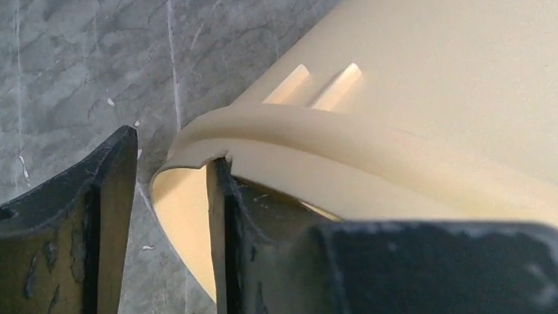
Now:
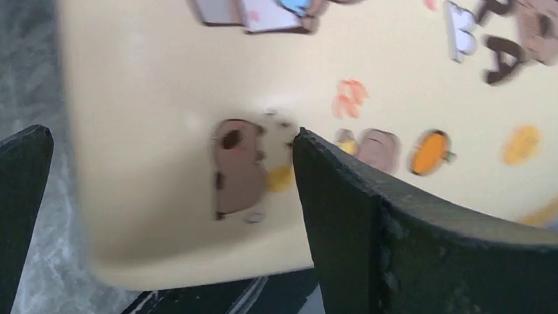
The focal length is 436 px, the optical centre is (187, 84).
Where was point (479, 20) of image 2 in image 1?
moved
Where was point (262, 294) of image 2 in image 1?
out of view
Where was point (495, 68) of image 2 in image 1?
moved
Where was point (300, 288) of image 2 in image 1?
out of view
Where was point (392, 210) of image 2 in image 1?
on the gripper
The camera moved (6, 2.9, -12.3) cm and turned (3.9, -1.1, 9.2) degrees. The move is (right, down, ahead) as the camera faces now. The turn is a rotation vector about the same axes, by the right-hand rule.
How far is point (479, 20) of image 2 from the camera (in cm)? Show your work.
In image 1: it moved, so can't triangulate
Estimated depth ≈ 16.8 cm
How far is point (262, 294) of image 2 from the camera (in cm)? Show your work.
In image 1: out of view, so can't triangulate
Estimated depth ≈ 37.6 cm
